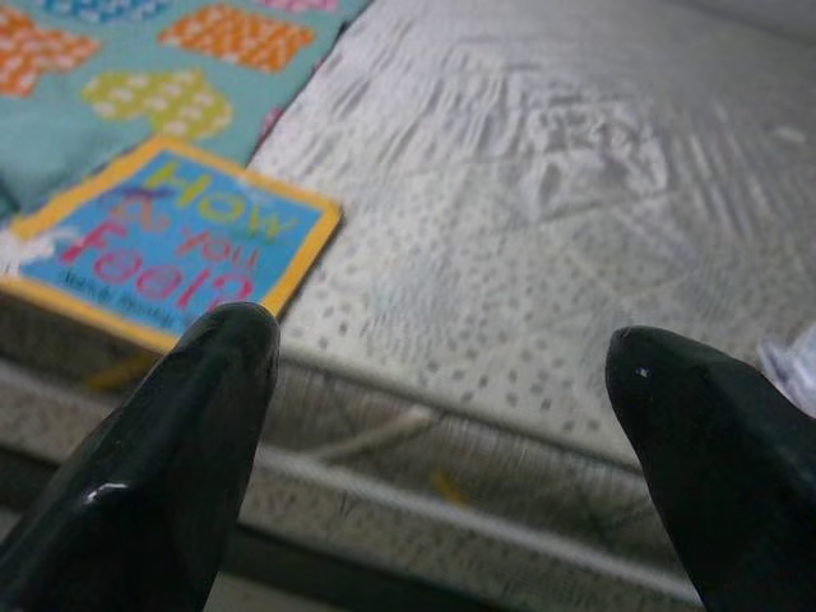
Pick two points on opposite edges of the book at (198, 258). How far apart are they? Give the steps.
Real span ~ 16.8 cm
Edge pixels: (49, 201), (292, 294)
Span in the image = sqrt((292 - 49)**2 + (294 - 201)**2) = 260 px
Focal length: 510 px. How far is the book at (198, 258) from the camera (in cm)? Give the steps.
Distance from the camera = focal length * real span / span in the image = 510 * 16.8 / 260 = 33.0 cm
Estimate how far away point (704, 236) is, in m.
0.507
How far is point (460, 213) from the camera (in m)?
0.446
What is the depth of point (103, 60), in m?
0.482
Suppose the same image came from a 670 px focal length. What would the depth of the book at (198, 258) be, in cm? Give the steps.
Distance from the camera = focal length * real span / span in the image = 670 * 16.8 / 260 = 43.3 cm
